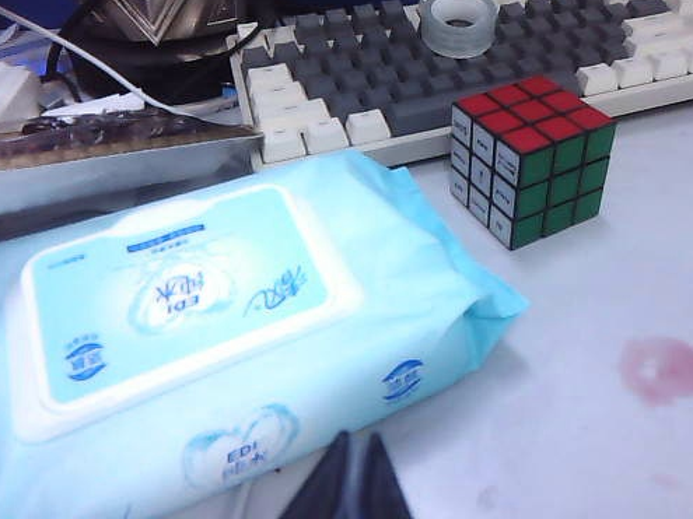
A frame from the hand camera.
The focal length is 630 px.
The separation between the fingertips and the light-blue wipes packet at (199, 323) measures 5.0 inches.
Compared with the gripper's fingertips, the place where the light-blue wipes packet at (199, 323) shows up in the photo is higher.
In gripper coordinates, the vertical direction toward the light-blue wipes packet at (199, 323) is down.
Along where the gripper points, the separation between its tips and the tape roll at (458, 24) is 13.6 inches.
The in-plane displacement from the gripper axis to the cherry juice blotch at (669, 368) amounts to 4.2 inches to the right and 4.2 inches down.
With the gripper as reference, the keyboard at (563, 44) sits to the right.
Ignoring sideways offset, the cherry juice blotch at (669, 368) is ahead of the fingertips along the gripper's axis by 4.8 inches.
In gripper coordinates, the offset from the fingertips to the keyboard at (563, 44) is 3.7 inches to the right, 1.4 inches down and 12.9 inches forward.
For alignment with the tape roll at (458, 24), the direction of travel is right.
